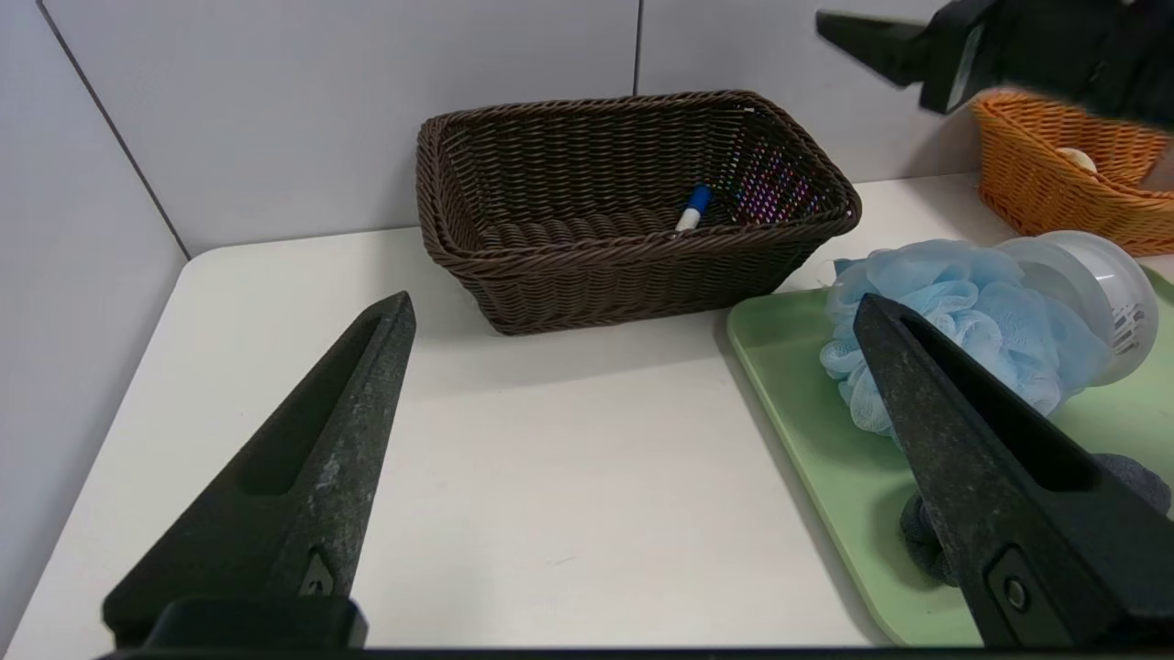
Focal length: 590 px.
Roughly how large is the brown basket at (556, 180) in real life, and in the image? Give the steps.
Real span ≈ 29.5 cm
Edges: (422, 229), (847, 182)
Apparent span = √((847 - 422)² + (229 - 182)²) = 428 px
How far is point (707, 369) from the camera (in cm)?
42.1
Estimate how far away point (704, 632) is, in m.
0.297
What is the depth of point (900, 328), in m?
0.106
